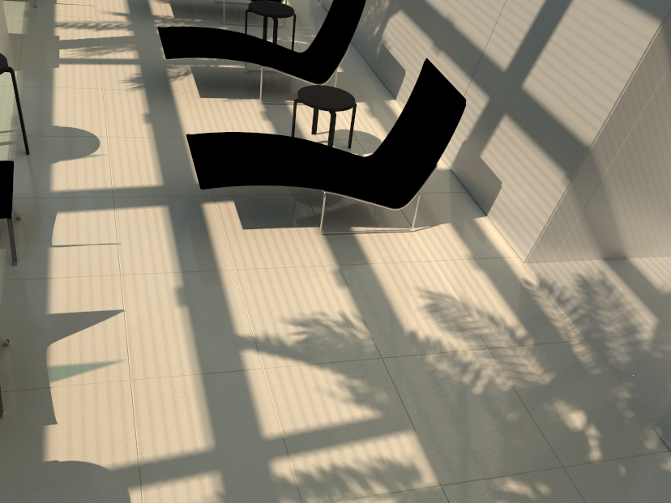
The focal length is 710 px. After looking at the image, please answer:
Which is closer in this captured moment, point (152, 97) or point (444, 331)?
point (444, 331)

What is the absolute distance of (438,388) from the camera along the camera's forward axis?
15.1 ft

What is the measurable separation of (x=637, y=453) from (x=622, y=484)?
1.09 ft

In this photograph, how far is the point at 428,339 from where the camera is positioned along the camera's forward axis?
16.5ft

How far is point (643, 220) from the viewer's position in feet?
20.2

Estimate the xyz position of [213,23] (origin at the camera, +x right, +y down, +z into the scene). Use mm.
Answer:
(-1608, -2967, 10272)

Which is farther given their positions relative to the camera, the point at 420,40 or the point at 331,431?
the point at 420,40

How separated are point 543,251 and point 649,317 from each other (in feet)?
3.36

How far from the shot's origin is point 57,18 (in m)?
9.60

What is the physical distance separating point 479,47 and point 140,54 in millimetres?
4016

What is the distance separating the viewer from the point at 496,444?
4.21 m

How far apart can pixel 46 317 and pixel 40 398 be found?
76cm

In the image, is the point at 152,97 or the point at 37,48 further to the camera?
the point at 37,48

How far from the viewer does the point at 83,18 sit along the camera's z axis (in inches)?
383

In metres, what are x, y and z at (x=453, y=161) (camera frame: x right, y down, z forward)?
(1.19, -0.89, 7.41)

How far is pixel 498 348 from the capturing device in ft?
16.5

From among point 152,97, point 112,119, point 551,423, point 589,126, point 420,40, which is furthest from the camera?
point 420,40

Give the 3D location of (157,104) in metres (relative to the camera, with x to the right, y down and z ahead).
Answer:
(-1.83, -1.48, 7.84)

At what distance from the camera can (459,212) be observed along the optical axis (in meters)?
6.69

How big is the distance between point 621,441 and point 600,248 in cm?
228

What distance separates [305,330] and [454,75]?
385 cm

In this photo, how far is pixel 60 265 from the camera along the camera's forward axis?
5256 millimetres

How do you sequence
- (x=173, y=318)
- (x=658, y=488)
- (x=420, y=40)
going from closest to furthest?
(x=658, y=488)
(x=173, y=318)
(x=420, y=40)
